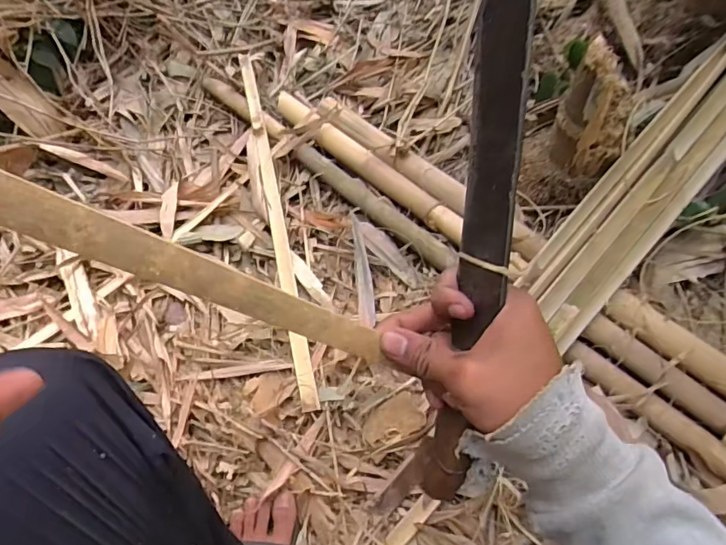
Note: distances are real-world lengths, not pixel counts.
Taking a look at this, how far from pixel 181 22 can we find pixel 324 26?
317 mm

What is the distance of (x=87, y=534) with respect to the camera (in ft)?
0.933

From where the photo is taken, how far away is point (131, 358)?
2.240ft

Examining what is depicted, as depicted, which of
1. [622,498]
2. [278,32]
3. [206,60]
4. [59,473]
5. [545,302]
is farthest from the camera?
[278,32]

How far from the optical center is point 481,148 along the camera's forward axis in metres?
0.267

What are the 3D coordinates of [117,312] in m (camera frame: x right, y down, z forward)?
(-0.371, 0.061, 0.733)

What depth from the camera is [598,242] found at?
709 mm

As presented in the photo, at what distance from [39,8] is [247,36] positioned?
1.282ft

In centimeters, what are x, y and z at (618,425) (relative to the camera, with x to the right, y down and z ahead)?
(33.6, 20.1, 64.1)

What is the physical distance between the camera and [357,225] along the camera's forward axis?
30.86 inches

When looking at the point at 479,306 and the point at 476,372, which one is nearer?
the point at 476,372

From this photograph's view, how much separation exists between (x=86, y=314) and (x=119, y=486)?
49.6 cm

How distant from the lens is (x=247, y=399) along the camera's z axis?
27.28 inches

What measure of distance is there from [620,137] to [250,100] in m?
0.644

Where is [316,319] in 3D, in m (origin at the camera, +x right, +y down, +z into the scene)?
(-0.024, 0.024, 0.252)

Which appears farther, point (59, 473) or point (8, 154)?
point (8, 154)

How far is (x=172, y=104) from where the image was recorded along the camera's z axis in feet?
3.151

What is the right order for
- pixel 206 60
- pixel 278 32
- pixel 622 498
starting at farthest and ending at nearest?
1. pixel 278 32
2. pixel 206 60
3. pixel 622 498

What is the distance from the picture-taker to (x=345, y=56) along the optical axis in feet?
3.490

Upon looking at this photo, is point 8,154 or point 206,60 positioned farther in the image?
point 206,60

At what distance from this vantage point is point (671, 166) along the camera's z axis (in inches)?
29.35

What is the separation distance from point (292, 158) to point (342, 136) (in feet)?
0.328

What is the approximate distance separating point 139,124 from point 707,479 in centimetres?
108.5
